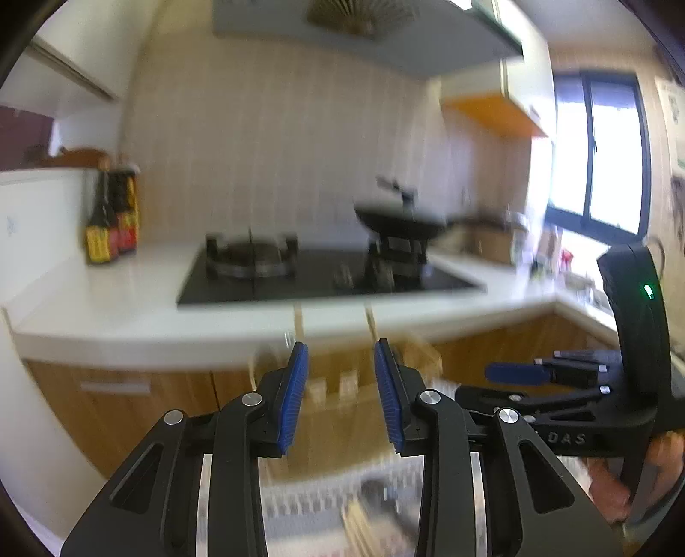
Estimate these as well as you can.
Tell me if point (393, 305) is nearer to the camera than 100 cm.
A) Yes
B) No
A

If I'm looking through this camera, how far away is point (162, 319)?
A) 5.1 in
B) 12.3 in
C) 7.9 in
B

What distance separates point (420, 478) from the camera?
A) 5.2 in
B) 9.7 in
B

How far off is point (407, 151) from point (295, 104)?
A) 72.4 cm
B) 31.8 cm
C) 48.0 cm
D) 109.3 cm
C

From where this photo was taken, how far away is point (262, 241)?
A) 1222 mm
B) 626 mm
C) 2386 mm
B

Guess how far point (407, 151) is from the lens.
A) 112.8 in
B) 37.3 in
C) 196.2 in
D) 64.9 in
B

